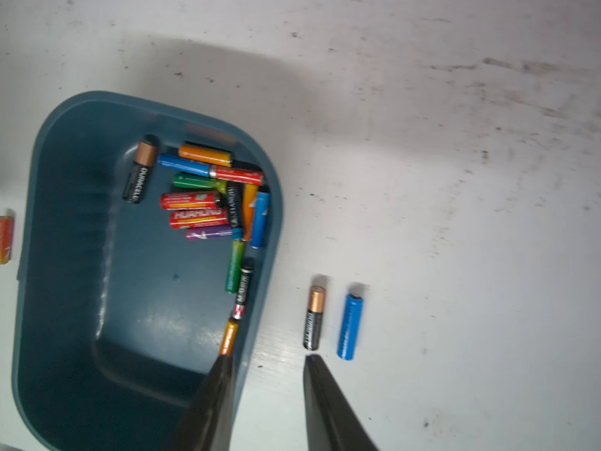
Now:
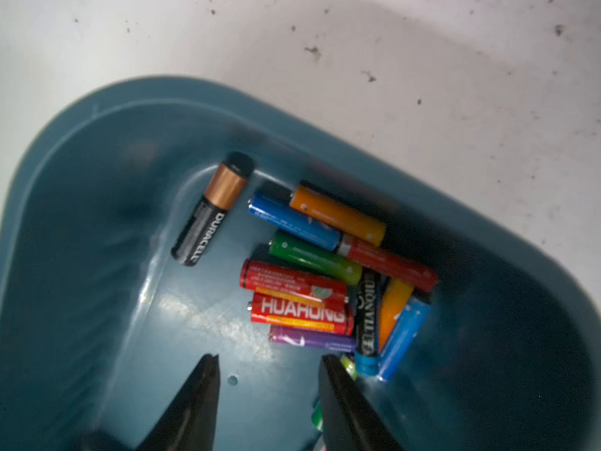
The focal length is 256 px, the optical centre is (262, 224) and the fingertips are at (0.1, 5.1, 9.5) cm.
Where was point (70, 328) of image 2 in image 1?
[67, 241]
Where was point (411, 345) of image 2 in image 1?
[267, 222]
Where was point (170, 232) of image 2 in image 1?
[120, 188]
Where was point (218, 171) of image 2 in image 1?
[139, 145]
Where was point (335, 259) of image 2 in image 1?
[210, 180]
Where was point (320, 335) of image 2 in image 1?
[213, 228]
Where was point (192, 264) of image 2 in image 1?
[136, 202]
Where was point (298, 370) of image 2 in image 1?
[208, 256]
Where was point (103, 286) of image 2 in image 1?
[87, 220]
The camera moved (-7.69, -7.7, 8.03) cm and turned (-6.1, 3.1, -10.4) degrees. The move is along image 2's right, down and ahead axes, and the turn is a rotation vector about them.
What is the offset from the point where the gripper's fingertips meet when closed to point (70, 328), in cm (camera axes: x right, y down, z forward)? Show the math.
Match in image 1: (67, 241)
Lens distortion: small
Without the rotation = (67, 241) rotated by (6.1, -3.1, 10.4) degrees = (46, 175)
Disparity in y = 175 - 328 = -153 px
Pixels from centre = 175 - 224 = -49 px
Depth = (focal length * move down - pixels from centre * move ahead) / disparity = (256 * (-7.7) - (-49) * 8.03) / (-153) = (-1971.2 - (-393.47)) / (-153) = -1577.73 / (-153) = 10.3 cm
Right of the camera: about -7.8 cm
Down from the camera: about 3.9 cm
Offset = (right, down, depth) - fingertips = (-7.8, 3.9, 10.3) - (0.1, 5.1, 9.5) = (-7.9, -1.2, 0.8) cm
Between the fingers? no
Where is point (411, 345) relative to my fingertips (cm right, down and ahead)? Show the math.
Match in image 1: (267, 222)
Lens distortion: small
Without the rotation = (267, 222) rotated by (6.1, -3.1, 10.4) degrees = (256, 194)
Disparity in x = 256 - 411 = -155 px
Pixels from centre = 256 - 262 = -6 px
Depth = (focal length * move right - pixels from centre * move ahead) / disparity = (256 * (-7.69) - (-6) * 8.03) / (-155) = (-1968.64 - (-48.18)) / (-155) = -1920.46 / (-155) = 12.4 cm
Right of the camera: about 7.3 cm
Down from the camera: about 5.5 cm
Offset = (right, down, depth) - fingertips = (7.3, 5.5, 12.4) - (0.1, 5.1, 9.5) = (7.2, 0.4, 2.9) cm
Between the fingers? no
